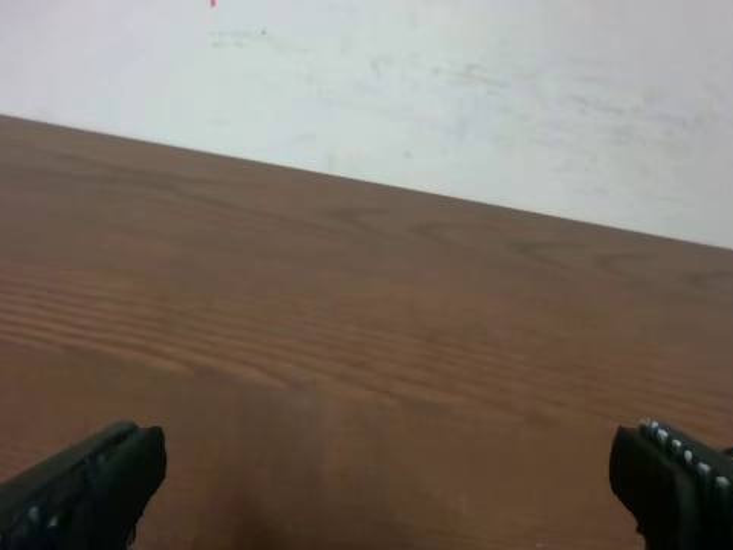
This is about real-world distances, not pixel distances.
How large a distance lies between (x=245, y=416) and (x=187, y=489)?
5.1cm

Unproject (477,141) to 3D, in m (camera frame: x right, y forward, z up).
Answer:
(0.131, 0.579, 0.157)

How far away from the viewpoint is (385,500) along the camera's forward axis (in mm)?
255

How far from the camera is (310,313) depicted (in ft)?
1.214

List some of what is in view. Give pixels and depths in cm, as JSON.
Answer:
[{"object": "pale wall", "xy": [512, 93], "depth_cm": 54.8}]

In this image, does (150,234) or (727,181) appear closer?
(150,234)

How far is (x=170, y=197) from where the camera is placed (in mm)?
483

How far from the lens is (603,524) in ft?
0.846

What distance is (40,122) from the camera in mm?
583

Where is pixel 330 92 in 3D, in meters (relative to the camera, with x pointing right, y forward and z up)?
(-0.040, 0.561, 0.206)

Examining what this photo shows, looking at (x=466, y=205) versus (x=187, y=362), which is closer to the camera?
(x=187, y=362)

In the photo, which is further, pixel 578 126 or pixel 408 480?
pixel 578 126

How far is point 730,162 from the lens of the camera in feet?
1.867

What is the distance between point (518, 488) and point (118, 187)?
43.5cm

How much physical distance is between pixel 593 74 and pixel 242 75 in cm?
38.8

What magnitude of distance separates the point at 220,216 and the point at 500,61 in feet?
1.106

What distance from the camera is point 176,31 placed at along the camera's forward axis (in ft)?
1.768

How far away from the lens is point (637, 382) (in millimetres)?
358
